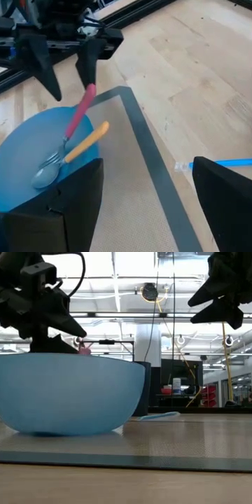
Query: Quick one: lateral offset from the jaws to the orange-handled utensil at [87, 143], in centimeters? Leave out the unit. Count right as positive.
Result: -5.9
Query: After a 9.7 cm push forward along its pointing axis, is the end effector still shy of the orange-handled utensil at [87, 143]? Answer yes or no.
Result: Yes.
